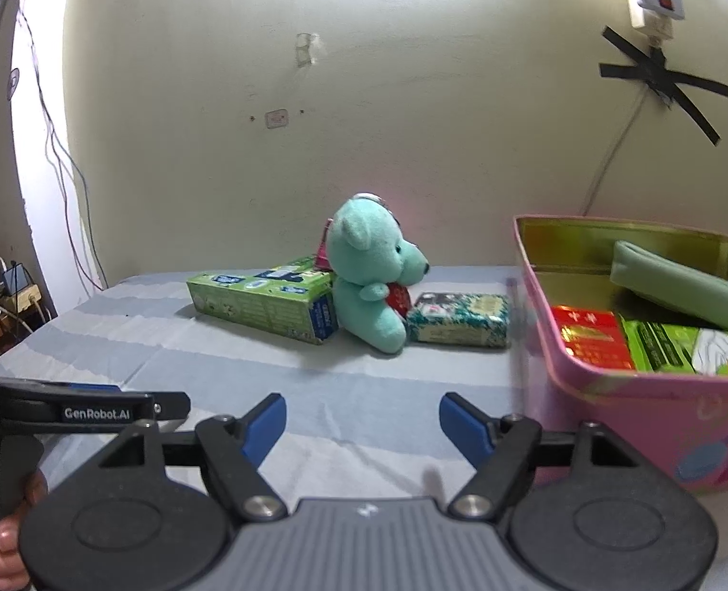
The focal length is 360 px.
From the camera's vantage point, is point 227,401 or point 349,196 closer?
point 227,401

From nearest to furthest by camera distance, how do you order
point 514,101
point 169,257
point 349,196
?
point 514,101, point 349,196, point 169,257

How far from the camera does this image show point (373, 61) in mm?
364

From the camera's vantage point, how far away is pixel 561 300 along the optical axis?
11.88 inches

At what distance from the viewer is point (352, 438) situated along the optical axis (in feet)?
0.594

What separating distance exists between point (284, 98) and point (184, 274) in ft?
1.095

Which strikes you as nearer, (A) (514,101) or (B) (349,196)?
(A) (514,101)

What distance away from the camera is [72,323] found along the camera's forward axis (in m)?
0.425

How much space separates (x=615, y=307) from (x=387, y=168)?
301 millimetres

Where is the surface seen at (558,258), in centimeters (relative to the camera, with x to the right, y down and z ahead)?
(21.9, -4.5, 35.9)

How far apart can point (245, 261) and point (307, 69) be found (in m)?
0.301

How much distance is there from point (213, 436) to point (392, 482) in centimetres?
10.1

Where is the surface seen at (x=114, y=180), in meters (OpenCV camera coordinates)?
(-0.492, -0.236, 0.552)

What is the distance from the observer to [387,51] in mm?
354

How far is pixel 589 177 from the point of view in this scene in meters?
0.344

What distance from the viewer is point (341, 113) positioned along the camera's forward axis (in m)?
0.404

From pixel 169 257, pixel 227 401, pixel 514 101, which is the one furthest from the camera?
pixel 169 257

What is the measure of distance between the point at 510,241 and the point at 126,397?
41.6cm

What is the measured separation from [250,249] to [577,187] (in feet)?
1.515

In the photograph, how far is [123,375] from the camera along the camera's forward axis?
0.267 meters

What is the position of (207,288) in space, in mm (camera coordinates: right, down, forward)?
(-166, -9, 352)

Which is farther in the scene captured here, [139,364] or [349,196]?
[349,196]

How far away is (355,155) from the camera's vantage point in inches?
16.58
